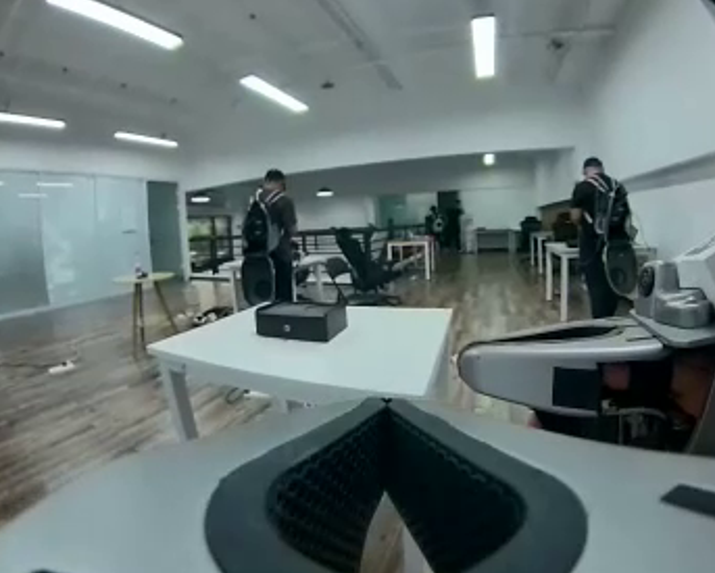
Please report the distance between the lens and point (547, 165).
[a] 2.19 m
[b] 3.28 m
[c] 4.90 m

c

Of the two, point (607, 299) and point (463, 336), which one is farther back?
[a] point (607, 299)
[b] point (463, 336)

b

If you measured from the camera, would point (509, 44) or point (474, 82) be closer?
[a] point (474, 82)
[b] point (509, 44)

b

Can you tell how far point (186, 198) is from the camera?
[a] 5.98 m
[b] 10.61 m

a

Range to point (322, 138)?
[a] 2.95 m
[b] 8.85 m
[c] 5.11 m
[d] 15.32 m

c

Tell me how far it is between point (547, 165) and point (322, 138).
[a] 8.23 m
[b] 4.14 m

b

